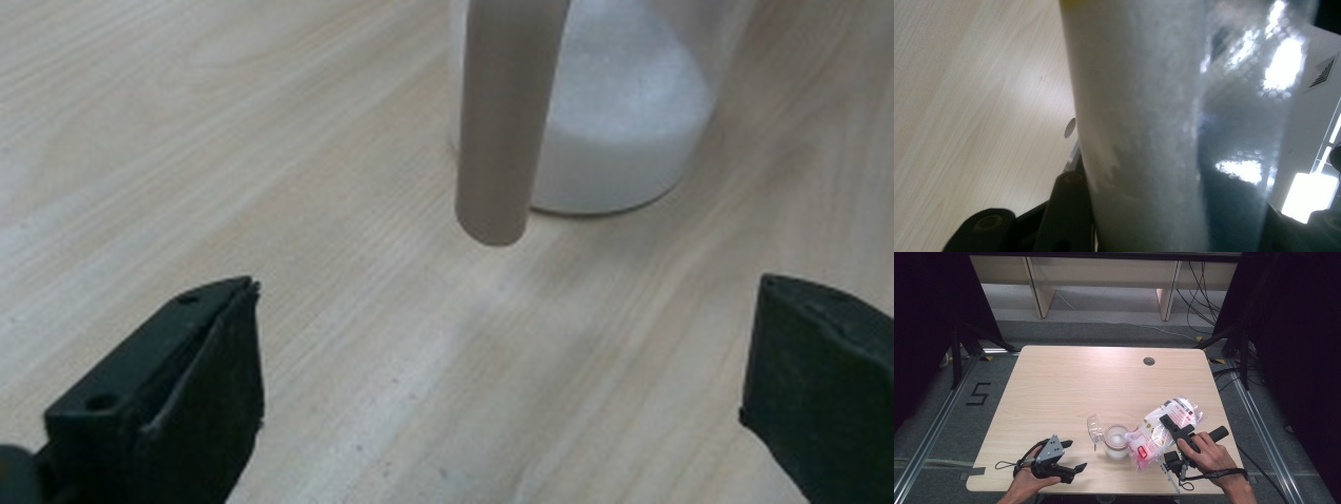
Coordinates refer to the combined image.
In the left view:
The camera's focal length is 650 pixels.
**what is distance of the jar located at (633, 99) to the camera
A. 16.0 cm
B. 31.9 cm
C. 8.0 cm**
A

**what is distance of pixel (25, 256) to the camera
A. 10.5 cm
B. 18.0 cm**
B

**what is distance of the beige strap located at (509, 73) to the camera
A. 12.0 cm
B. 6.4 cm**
A

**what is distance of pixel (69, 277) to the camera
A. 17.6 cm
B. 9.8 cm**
A

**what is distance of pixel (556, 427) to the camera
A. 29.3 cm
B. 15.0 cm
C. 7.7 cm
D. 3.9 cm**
B

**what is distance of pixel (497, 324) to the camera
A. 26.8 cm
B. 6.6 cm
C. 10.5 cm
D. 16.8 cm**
D

